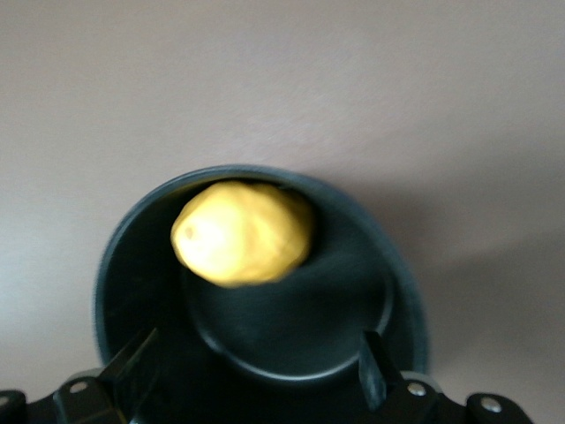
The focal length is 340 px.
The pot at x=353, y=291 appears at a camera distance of 219 mm.
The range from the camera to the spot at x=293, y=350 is 234 mm.
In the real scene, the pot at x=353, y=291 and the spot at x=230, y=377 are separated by 106 mm, point to point.
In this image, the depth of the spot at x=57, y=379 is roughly 308 mm.
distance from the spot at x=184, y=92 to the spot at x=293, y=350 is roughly 198 mm
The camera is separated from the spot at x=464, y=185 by 211 mm.
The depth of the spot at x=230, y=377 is 238 mm.
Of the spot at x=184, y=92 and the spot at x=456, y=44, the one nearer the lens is the spot at x=456, y=44.
